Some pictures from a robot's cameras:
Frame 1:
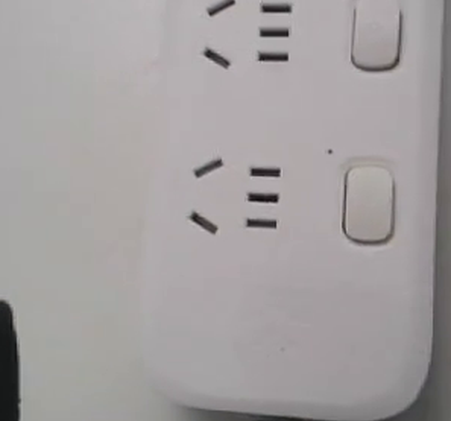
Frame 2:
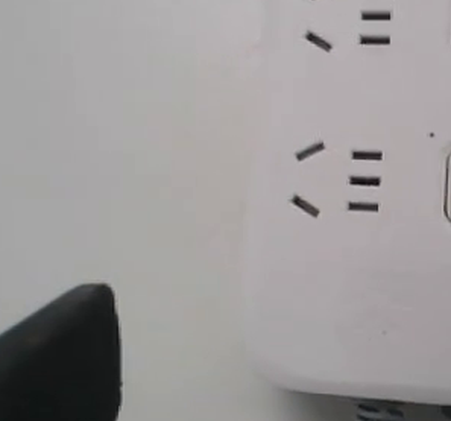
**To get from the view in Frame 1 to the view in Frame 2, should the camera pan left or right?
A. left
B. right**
A

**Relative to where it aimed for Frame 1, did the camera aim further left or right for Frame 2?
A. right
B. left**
B

